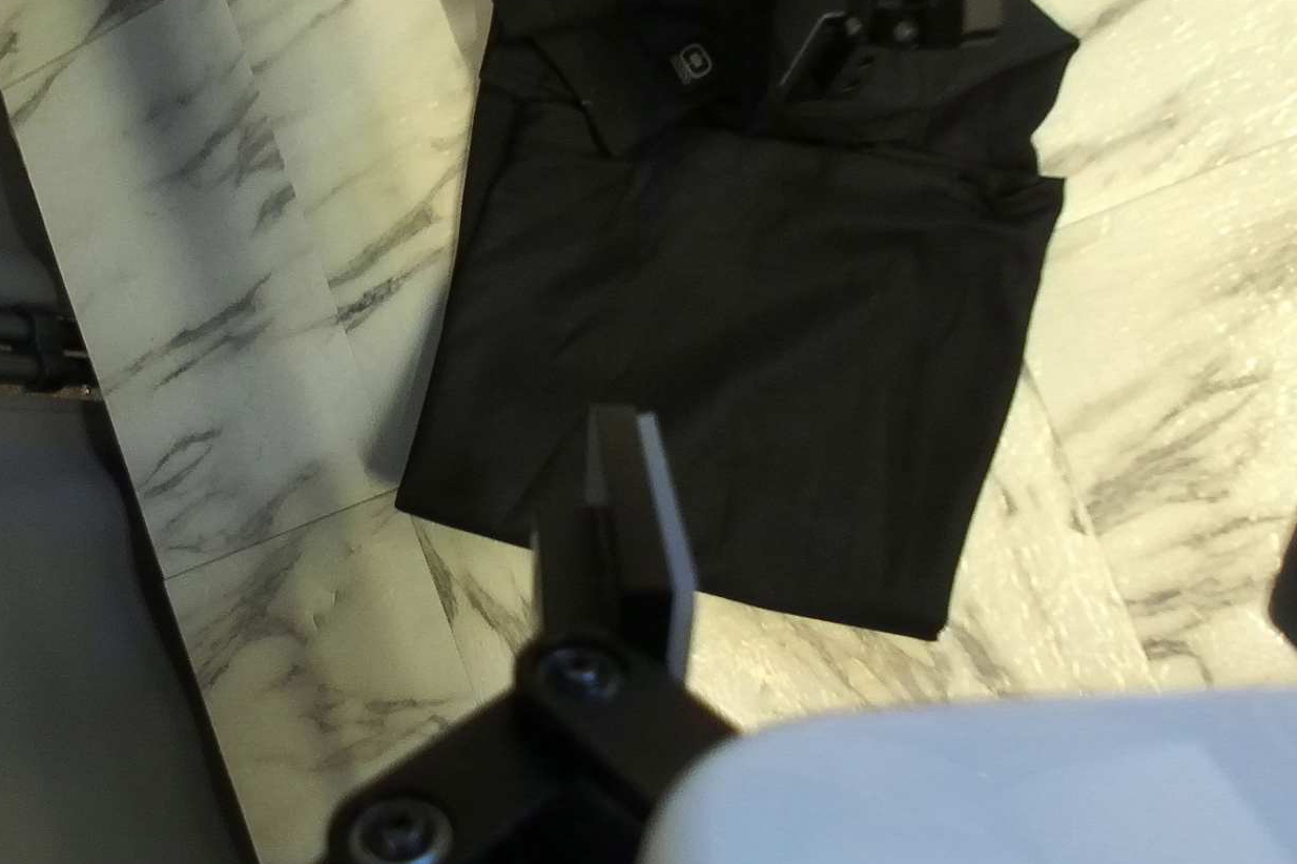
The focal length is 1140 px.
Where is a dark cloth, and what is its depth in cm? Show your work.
Position in the image: (745, 270)
Edges: (467, 175), (1028, 314)
Apparent span = √((1028 - 467)² + (314 - 175)²) = 578 px
Actual span ≈ 27.4 cm
Distance = focal length · actual span / apparent span = 1140 · 27.4 / 578 = 54.0 cm
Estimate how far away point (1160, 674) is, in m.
0.502
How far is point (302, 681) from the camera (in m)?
0.628
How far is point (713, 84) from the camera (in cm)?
54.2
